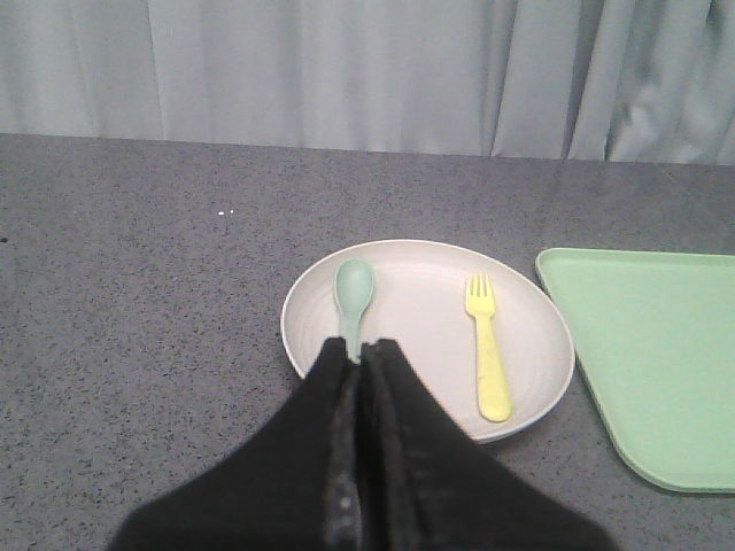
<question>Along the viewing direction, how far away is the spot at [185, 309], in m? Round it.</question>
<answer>0.48m</answer>
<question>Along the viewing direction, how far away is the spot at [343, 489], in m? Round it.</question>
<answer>0.07m</answer>
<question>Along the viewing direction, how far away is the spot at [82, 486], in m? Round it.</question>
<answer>0.34m</answer>
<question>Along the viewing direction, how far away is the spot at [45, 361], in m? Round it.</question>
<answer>0.42m</answer>
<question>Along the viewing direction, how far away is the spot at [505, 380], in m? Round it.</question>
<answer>0.42m</answer>
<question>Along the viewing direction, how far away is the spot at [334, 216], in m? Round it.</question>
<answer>0.62m</answer>
